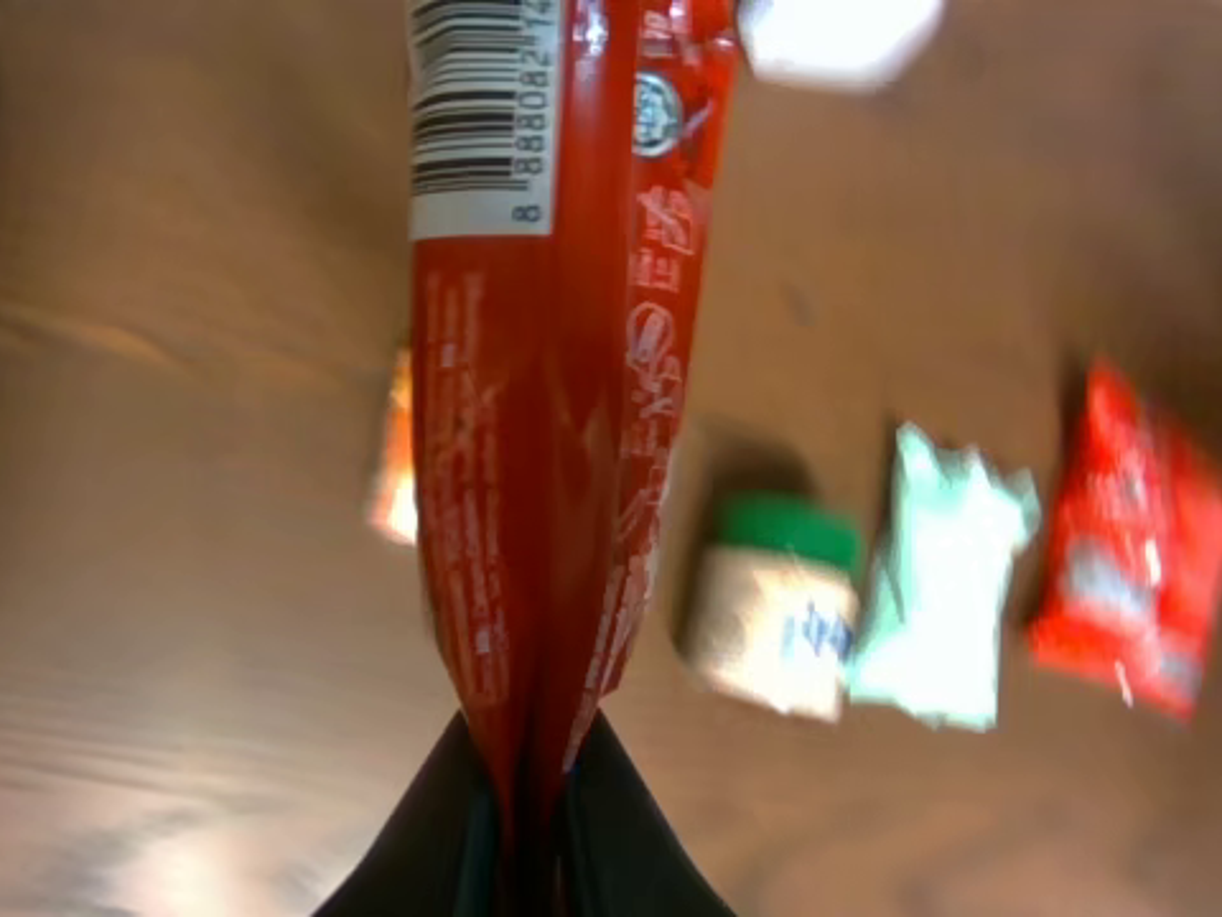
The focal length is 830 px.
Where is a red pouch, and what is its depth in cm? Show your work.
Pixel: (1123, 627)
Opposite edges: (1107, 681), (1170, 426)
Span in the image = √((1170 - 1107)² + (681 - 426)²) = 263 px
Physical span ≈ 14.4 cm
Distance = focal length · physical span / span in the image = 830 · 14.4 / 263 = 45.4 cm
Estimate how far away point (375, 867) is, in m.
0.06
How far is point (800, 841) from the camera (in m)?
0.41
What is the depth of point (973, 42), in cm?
48.6
